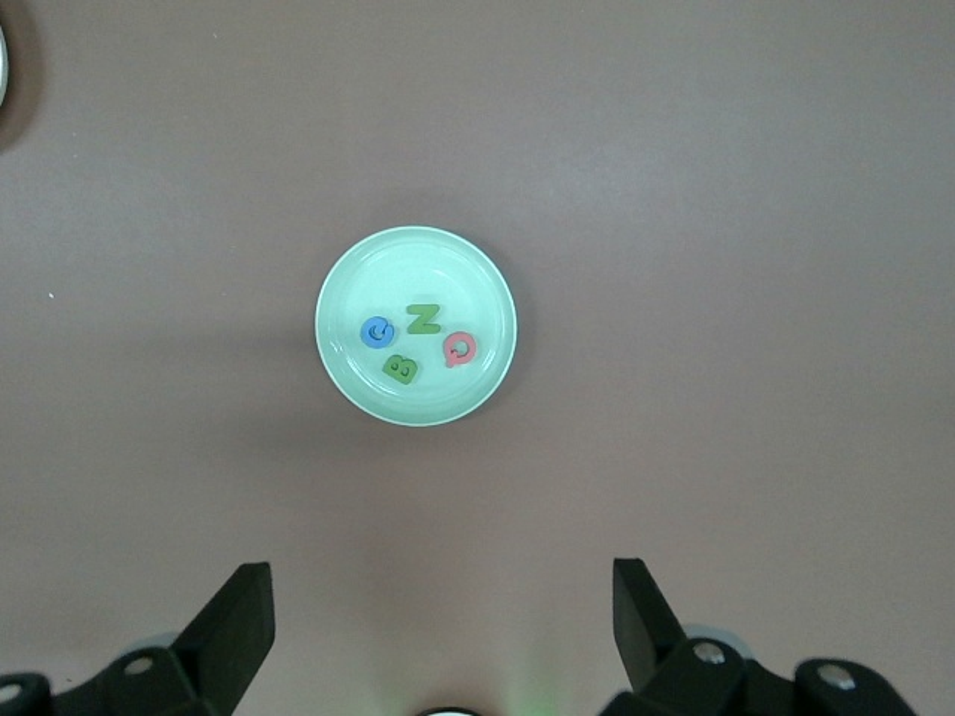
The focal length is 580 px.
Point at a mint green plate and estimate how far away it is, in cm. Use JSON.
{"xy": [415, 316], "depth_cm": 58.6}
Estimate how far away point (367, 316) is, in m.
0.587
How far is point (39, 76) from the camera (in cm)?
55.1
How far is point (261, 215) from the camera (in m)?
0.572
